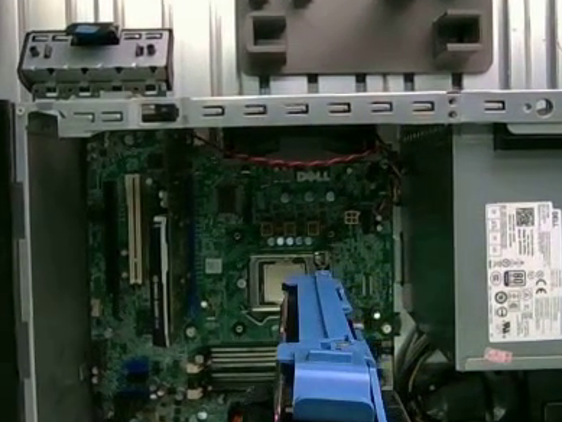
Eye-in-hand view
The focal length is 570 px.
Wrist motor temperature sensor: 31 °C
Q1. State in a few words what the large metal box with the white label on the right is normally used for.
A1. Supplying power to the computer

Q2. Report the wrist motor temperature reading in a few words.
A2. 31 °C

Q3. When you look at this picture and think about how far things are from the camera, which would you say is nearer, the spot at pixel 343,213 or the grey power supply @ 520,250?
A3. grey power supply @ 520,250

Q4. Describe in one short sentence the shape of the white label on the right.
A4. The label is roughly rectangular.

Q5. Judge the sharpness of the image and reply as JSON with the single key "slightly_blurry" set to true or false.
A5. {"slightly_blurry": true}

